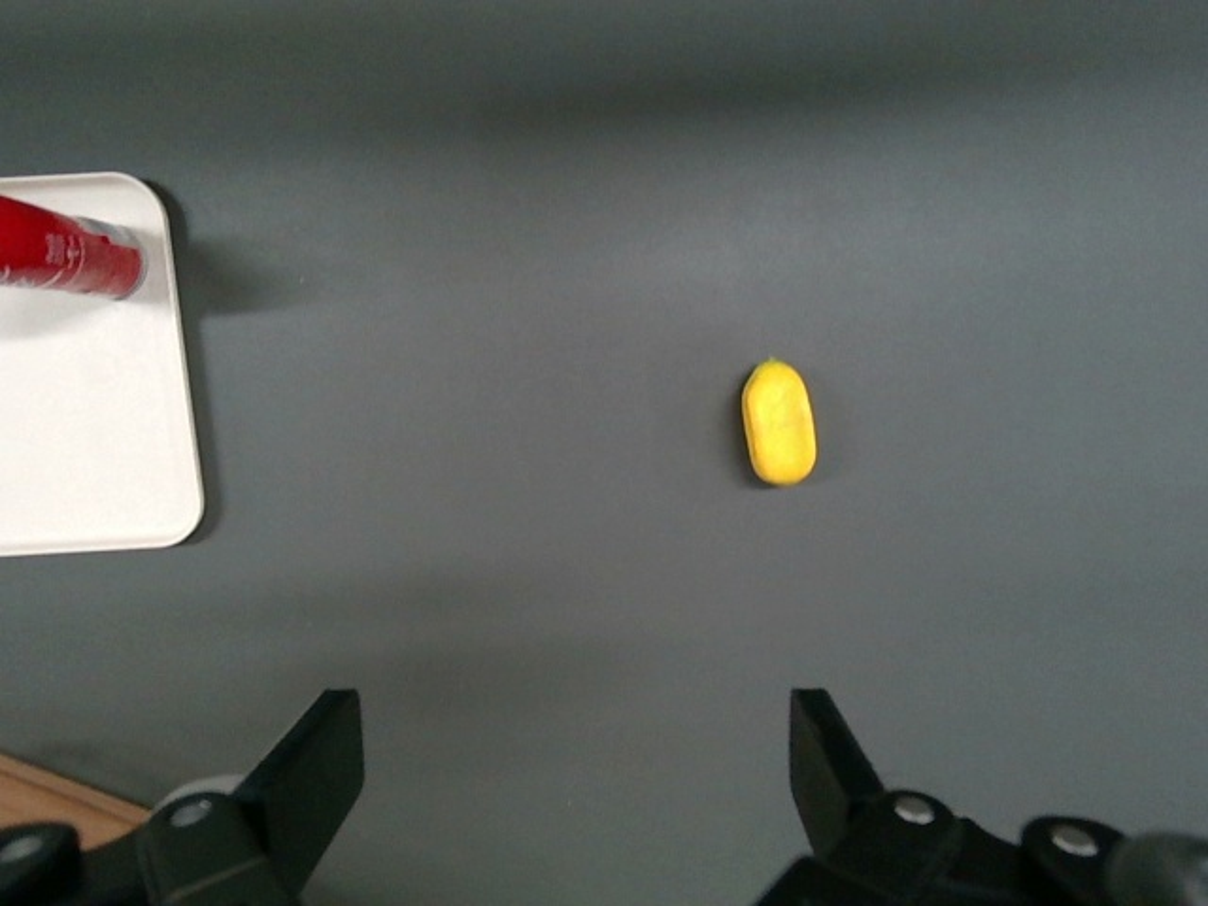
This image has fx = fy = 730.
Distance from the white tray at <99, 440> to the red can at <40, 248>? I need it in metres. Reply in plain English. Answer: That's roughly 0.171 m.
